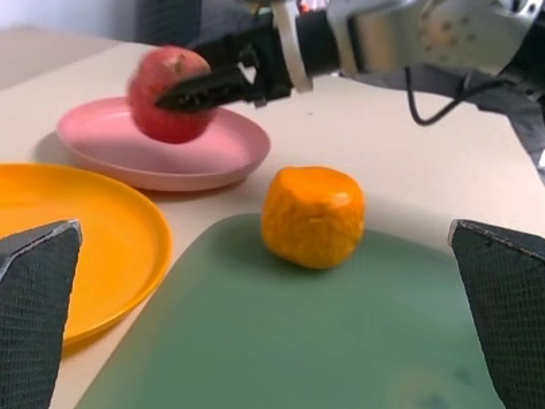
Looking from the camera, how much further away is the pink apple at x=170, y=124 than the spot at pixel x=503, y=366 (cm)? That's about 32.0 cm.
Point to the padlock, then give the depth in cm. I can't spot any padlock.
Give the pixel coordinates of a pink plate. x=193, y=152
